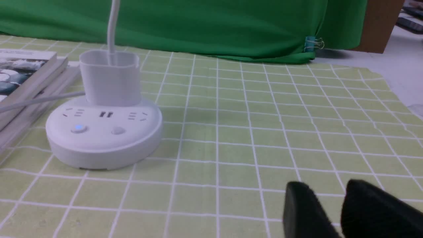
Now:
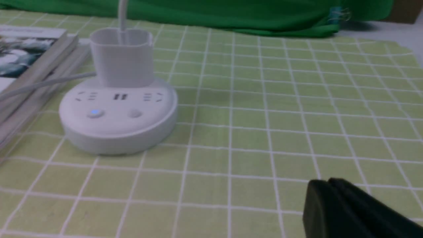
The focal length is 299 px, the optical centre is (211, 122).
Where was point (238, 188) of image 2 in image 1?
[226, 198]
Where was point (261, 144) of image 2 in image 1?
[247, 159]
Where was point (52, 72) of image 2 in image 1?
[43, 91]
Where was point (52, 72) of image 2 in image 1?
[42, 91]
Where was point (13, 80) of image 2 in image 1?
[4, 97]
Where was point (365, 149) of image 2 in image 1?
[344, 162]
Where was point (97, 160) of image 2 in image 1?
[87, 172]
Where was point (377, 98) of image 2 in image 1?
[352, 117]
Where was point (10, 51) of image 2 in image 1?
[1, 70]
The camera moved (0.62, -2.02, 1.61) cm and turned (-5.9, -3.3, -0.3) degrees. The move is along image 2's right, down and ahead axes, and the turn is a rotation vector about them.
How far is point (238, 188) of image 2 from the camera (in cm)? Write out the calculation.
Same point in image 1: (226, 198)
Lens distortion: small
Without the rotation = (226, 198) rotated by (5.9, 3.3, 0.3) degrees = (243, 166)
Disparity in y = 166 - 188 = -22 px
Pixels from centre = 166 - 122 = 44 px
Depth = (focal length * move down - pixels from centre * move ahead) / disparity = (299 * (-2.02) - 44 * 1.61) / (-22) = (-603.98 - 70.84) / (-22) = -674.82 / (-22) = 30.7 cm
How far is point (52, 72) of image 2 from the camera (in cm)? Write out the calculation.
Same point in image 1: (43, 91)
Lens distortion: small
Without the rotation = (43, 91) rotated by (5.9, 3.3, 0.3) degrees = (63, 60)
Disparity in y = 60 - 72 = -12 px
Pixels from centre = 60 - 122 = -62 px
Depth = (focal length * move down - pixels from centre * move ahead) / disparity = (299 * (-2.02) - (-62) * 1.61) / (-12) = (-603.98 - (-99.82)) / (-12) = -504.16 / (-12) = 42.0 cm
